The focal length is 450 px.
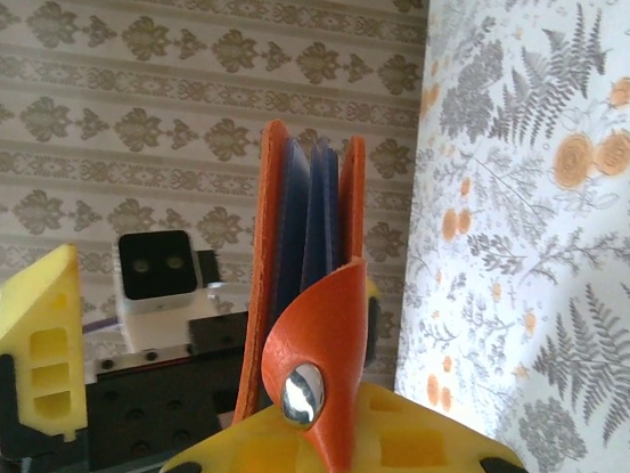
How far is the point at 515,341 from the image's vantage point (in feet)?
1.23

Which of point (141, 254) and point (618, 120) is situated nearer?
point (141, 254)

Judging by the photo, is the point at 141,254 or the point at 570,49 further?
the point at 570,49

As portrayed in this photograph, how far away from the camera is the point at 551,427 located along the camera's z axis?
1.044 ft

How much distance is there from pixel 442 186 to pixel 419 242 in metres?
0.10

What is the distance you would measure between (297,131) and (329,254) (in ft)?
2.19

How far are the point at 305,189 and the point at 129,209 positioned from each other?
2.217 feet

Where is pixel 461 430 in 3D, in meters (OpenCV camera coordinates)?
(0.023, 0.031, 0.069)

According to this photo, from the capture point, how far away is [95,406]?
0.614ft

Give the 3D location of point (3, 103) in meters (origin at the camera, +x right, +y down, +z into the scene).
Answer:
(-0.467, -0.200, 0.682)

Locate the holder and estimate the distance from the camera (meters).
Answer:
[308, 228], 0.091 meters

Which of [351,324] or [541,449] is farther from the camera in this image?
[541,449]

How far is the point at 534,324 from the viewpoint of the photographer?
1.143ft

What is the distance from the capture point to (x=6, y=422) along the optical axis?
14.5cm

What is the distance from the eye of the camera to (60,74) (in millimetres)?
689

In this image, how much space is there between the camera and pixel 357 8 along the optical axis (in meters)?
0.74

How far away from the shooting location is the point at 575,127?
12.57 inches

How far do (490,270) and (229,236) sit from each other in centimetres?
43.2
